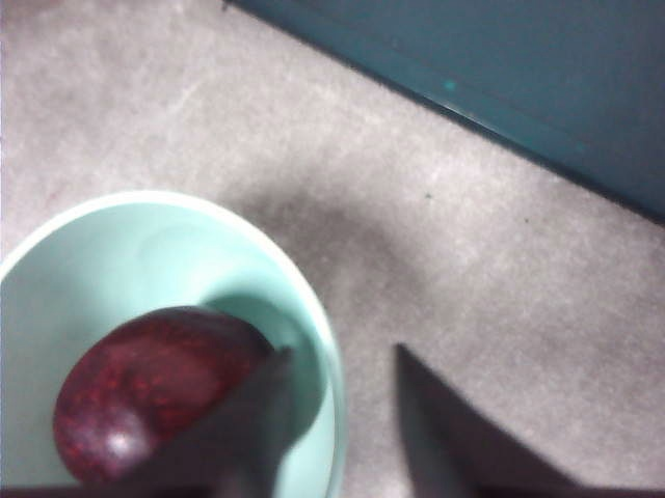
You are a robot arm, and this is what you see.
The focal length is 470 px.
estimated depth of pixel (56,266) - 15.3 cm.
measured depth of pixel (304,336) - 15.5 cm.
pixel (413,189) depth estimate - 17.1 cm.
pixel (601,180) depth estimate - 15.2 cm.
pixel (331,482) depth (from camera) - 11.8 cm.
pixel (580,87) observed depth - 15.9 cm.
